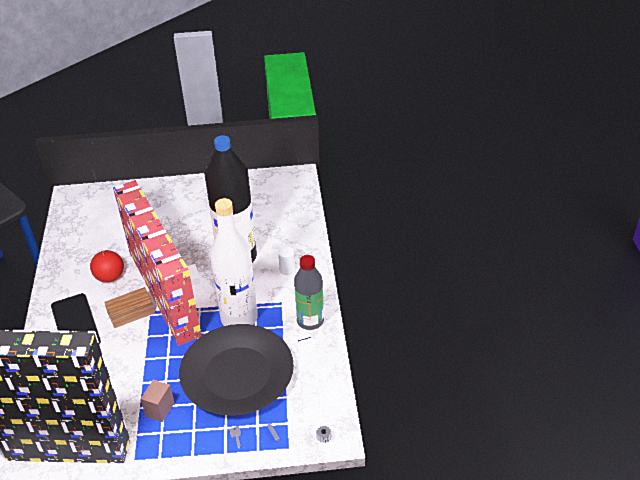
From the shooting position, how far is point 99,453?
1.40 meters

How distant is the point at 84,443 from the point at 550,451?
150.7 centimetres

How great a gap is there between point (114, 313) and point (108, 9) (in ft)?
9.32

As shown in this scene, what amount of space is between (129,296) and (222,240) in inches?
11.46

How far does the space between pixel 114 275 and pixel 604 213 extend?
6.938ft

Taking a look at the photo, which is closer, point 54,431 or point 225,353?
point 54,431

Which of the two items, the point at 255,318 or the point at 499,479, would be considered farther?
the point at 499,479

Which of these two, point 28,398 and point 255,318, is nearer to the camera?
point 28,398

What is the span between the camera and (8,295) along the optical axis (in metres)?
2.91

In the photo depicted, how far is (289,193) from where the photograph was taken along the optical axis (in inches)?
76.49

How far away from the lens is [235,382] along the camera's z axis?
5.033 ft

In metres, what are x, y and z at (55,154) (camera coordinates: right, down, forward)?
(-0.625, -0.202, 1.923)

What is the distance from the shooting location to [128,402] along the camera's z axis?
4.961 feet

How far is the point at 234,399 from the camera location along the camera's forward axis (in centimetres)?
150.6

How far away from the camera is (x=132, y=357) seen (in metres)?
1.59

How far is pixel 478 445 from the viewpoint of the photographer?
7.928 ft

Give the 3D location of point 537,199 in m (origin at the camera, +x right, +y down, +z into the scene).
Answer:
(0.862, -0.160, 3.226)

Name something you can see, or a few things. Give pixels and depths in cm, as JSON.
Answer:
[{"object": "block", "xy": [129, 307], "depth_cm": 163.7}]
